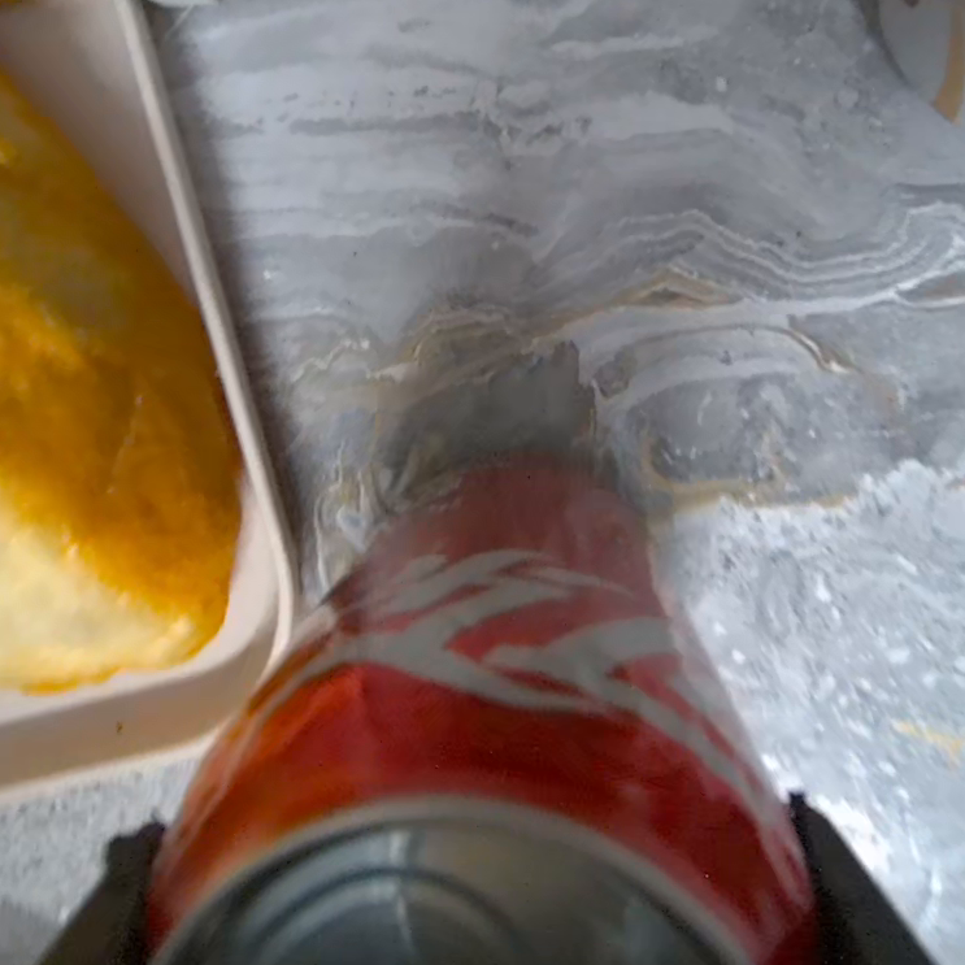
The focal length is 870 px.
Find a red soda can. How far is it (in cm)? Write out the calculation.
Position in the image: (505, 730)
Opposite edges: (178, 818), (789, 818)
Size in pixels = 789 - 178 = 611 px
Real size ≈ 5.1 cm
Distance from the camera = focal length * real size / size in pixels = 870 * 5.1 / 611 = 7.3 cm
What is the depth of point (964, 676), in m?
0.175
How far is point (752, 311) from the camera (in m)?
0.173
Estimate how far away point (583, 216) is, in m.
0.176
